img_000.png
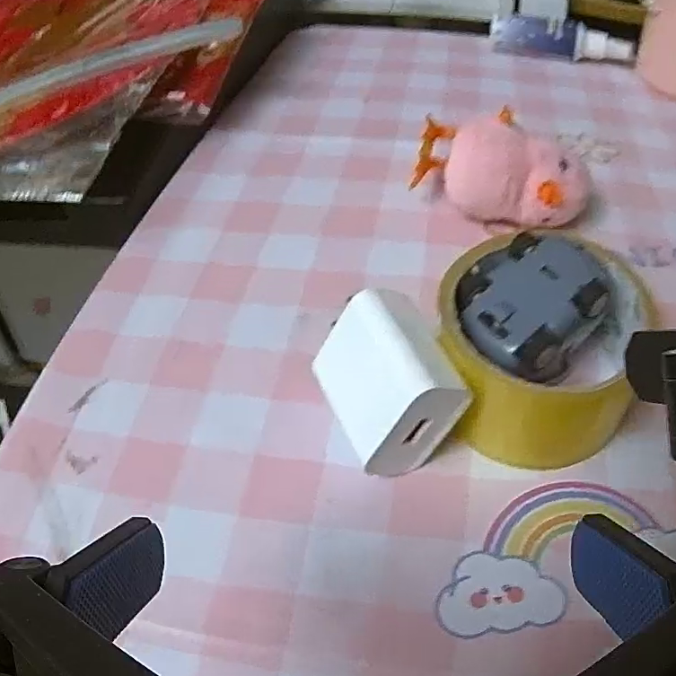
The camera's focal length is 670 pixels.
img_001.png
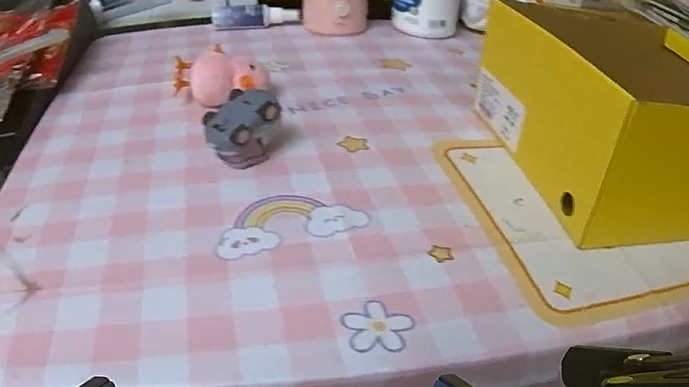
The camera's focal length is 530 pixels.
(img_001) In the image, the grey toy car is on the left.
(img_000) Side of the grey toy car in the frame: right.
